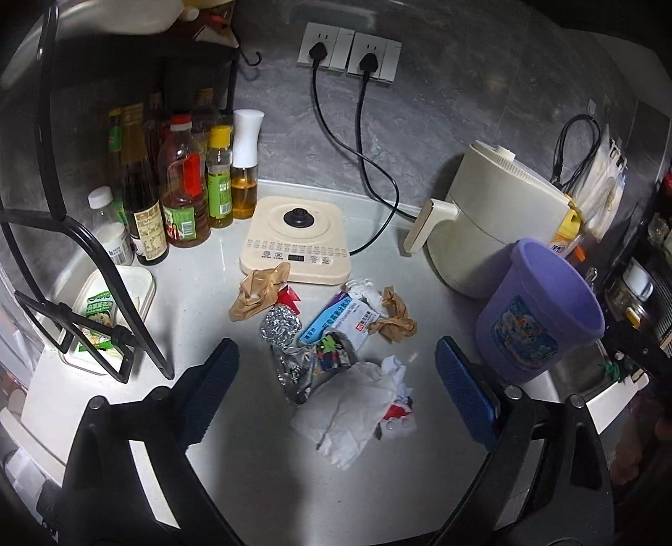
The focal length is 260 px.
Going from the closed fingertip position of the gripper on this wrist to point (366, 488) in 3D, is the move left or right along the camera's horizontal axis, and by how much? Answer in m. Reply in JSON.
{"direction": "right", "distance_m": 0.032}

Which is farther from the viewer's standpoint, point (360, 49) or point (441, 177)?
point (441, 177)

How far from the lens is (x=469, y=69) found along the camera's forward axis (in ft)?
1.12

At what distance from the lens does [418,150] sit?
0.47m

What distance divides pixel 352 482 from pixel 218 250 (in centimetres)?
38.9

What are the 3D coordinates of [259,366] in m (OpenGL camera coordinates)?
(-0.087, -0.112, -0.274)

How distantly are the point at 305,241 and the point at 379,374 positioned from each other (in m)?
0.26

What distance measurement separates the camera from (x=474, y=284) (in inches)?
16.20

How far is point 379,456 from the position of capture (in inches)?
8.66

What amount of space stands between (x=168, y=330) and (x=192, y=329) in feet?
0.11

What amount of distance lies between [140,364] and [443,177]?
0.64 m

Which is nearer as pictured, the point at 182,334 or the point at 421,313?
the point at 182,334

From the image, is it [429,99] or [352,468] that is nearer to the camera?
[352,468]

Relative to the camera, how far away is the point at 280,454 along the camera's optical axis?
0.20m

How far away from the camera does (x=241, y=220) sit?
1.573 feet

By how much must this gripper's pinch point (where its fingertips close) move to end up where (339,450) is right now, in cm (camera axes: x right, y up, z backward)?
(0.5, -13.9, -7.4)

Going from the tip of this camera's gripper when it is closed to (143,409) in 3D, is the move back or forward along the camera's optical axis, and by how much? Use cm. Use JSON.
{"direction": "back", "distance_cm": 7.6}

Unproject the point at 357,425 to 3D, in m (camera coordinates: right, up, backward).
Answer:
(0.021, -0.146, -0.210)

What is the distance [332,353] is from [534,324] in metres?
0.25

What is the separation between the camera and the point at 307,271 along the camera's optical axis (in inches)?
14.61

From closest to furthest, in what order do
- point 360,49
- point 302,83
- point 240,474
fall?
point 240,474, point 360,49, point 302,83

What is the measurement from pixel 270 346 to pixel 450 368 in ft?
0.80

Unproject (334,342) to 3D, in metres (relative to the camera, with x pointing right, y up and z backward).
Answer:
(0.000, -0.075, -0.258)

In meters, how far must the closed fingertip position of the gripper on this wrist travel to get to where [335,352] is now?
0.13

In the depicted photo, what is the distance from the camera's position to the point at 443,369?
0.10m

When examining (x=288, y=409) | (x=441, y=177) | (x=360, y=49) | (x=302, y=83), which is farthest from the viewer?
(x=441, y=177)

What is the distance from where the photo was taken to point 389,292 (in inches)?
14.22
